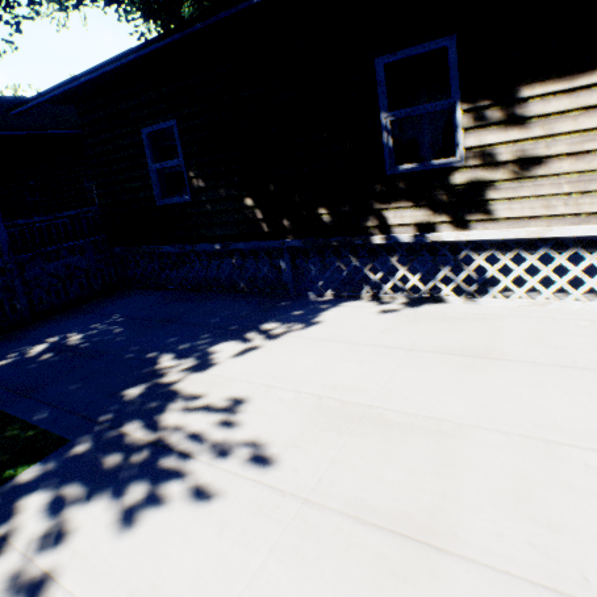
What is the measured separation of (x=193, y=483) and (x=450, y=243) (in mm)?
4561

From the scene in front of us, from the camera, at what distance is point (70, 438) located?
422 centimetres

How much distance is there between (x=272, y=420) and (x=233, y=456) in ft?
1.87

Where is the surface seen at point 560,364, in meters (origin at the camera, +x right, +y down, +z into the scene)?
(2.53, 0.62, 4.44)

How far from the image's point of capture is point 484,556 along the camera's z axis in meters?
2.63

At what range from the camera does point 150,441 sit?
4.02 metres

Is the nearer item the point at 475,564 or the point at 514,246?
the point at 475,564

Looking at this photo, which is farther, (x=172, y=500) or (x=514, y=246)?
(x=514, y=246)

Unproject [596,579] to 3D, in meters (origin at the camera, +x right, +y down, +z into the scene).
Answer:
(1.50, 1.41, 2.46)

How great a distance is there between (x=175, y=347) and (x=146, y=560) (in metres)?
3.56

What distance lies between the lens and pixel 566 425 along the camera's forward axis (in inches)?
142

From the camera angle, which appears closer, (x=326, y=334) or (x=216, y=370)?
(x=216, y=370)

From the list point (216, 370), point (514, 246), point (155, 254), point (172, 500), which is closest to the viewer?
point (172, 500)

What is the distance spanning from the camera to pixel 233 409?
14.3 ft

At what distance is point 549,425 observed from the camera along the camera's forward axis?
362cm

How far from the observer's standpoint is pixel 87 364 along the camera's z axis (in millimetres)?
5950

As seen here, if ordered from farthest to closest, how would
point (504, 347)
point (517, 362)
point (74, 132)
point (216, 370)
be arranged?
point (74, 132) → point (216, 370) → point (504, 347) → point (517, 362)

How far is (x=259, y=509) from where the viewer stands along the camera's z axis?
311 cm

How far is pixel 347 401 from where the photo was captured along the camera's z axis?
4264 millimetres

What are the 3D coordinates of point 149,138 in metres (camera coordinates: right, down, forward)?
(-3.14, -3.35, 8.28)

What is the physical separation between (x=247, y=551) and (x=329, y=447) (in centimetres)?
109

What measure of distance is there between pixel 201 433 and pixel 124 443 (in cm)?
75

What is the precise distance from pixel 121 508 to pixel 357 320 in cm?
390
